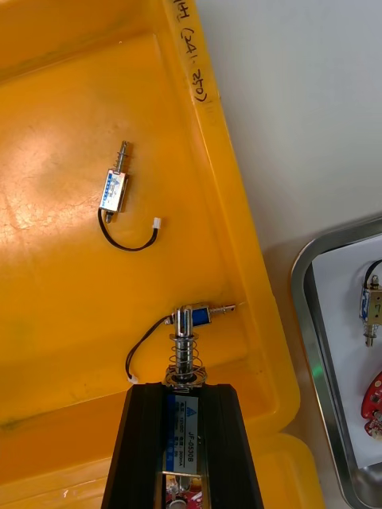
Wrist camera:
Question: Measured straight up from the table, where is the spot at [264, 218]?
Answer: 0 mm.

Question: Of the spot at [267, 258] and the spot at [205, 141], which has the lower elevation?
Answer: The spot at [267, 258].

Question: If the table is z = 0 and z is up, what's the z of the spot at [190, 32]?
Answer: 70 mm.

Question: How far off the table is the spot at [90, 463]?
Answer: 64 mm.

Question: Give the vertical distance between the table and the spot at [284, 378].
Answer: 66 mm.

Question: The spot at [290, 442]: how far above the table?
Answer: 65 mm.

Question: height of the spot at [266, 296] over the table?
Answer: 66 mm.

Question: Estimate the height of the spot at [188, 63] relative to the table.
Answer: 69 mm.

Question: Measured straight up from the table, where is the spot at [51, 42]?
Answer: 20 mm.

